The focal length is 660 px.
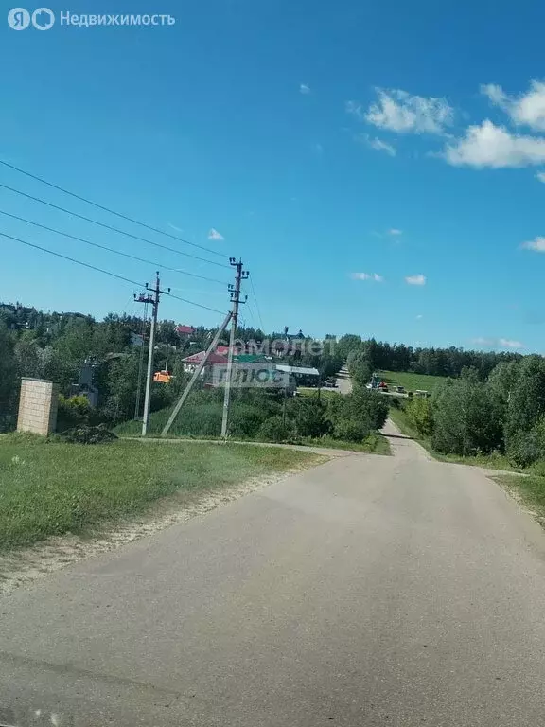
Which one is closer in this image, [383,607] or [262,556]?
[383,607]

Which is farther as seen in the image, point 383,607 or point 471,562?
point 471,562

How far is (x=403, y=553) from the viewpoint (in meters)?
8.62

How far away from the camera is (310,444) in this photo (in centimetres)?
3325

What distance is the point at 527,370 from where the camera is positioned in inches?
2331

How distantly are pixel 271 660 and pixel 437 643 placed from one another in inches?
58.2

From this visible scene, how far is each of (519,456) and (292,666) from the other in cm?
3614

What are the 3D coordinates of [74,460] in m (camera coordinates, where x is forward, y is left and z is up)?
(15.80, 4.73, -2.31)

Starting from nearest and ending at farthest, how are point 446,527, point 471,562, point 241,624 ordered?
point 241,624 < point 471,562 < point 446,527

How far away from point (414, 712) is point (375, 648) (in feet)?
3.39

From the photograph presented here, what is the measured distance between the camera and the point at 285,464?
64.1ft

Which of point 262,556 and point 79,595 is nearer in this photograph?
point 79,595

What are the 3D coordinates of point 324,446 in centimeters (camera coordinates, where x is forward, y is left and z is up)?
(3325, -259, -416)

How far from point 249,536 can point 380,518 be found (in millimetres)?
3251

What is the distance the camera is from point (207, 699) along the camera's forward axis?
3.97 metres

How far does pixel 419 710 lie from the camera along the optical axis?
4.04 m

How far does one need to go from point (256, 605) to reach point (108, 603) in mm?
1297

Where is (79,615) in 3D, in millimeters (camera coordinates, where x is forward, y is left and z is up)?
(5266, 1538, -2004)

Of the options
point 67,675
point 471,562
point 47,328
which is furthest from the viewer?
point 47,328

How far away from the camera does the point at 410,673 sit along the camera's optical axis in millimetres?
4605

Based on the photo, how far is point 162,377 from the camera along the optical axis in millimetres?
65688

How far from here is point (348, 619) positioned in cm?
574

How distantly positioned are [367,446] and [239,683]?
36.1 meters
